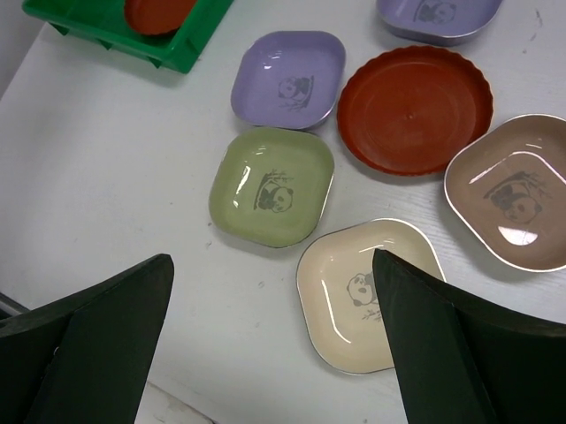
Q: What is the Euclidean distance from the gripper fingertips to the lavender plate seen at (287, 81)?
A: approximately 39.2 cm
Q: how far is the tan-pink plate seen at (504, 181) away from the gripper tips
A: approximately 33.2 cm
Q: 60 cm forward along the gripper axis — would that still leave it short of the red plate seen at (413, 106)? Return a boolean.
A: false
Q: How big is the sideways gap from the hand to the red plate seen at (413, 106), and which way?
A: right: 16.4 cm
